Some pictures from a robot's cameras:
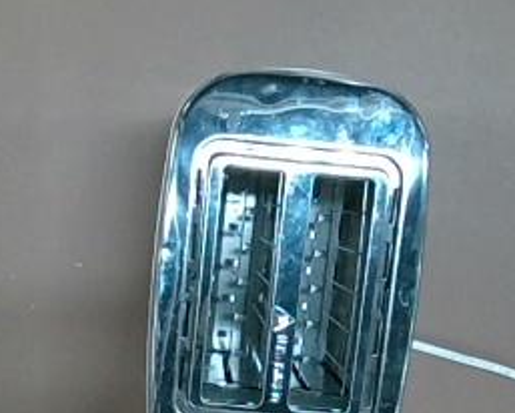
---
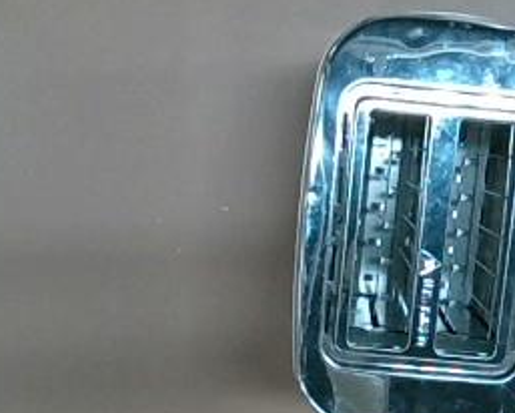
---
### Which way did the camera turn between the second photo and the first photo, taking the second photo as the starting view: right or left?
Right.

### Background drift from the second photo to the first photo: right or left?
Left.

